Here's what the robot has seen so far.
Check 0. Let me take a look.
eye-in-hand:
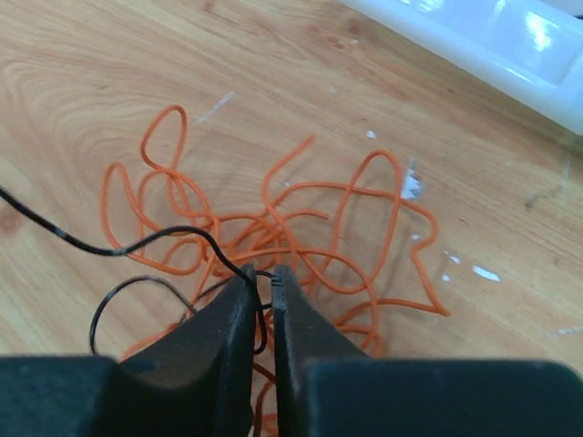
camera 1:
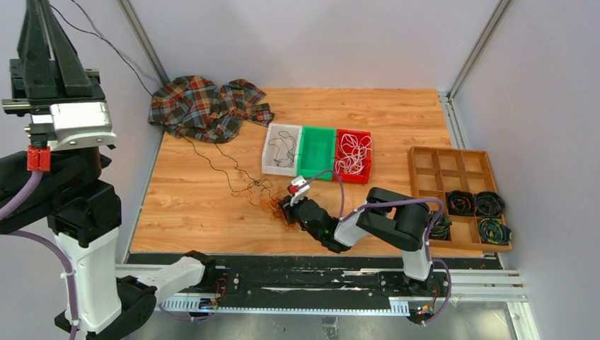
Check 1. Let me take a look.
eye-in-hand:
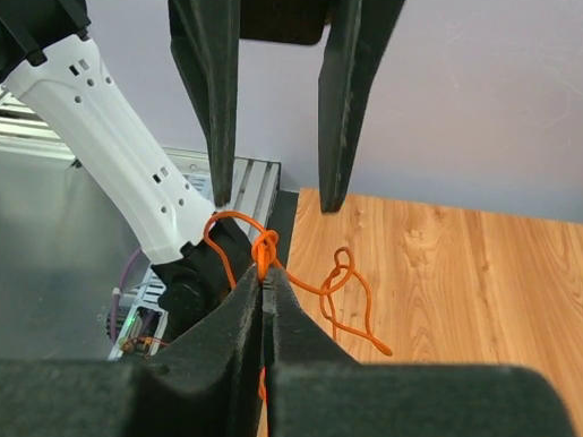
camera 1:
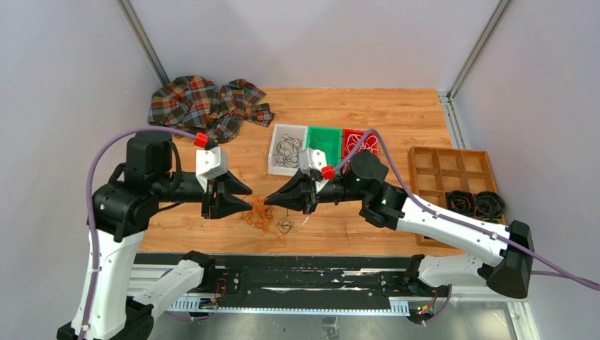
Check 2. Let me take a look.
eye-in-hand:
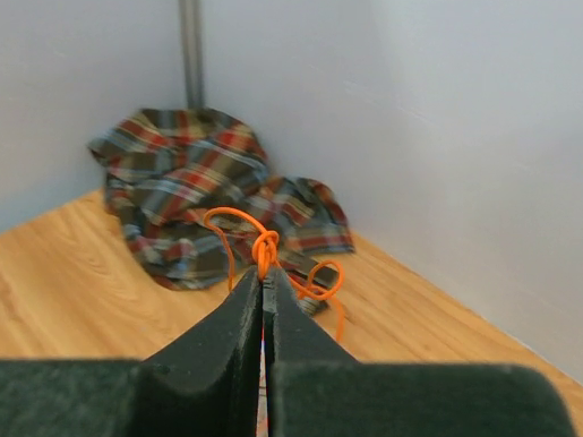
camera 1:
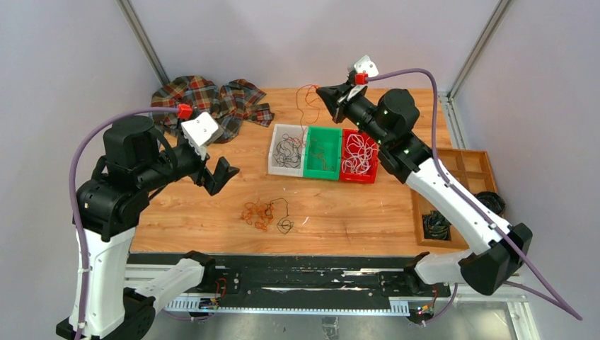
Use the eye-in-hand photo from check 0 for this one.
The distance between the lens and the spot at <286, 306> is 11 cm.
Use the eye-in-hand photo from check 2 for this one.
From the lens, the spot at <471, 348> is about 63 cm away.
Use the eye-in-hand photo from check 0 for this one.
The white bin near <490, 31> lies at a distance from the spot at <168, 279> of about 15 cm.
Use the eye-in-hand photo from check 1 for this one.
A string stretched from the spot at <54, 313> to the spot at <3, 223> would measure 18 cm.
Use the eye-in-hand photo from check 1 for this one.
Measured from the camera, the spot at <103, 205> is 68 cm away.
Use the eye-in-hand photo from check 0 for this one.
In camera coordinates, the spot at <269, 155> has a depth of 20 cm.
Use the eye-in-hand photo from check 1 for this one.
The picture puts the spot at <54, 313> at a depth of 55 cm.
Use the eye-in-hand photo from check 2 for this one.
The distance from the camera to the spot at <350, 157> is 71 cm.
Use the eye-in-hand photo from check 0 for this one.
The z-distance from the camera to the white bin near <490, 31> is 16 cm.
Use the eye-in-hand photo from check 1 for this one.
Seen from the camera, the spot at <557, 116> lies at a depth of 65 cm.
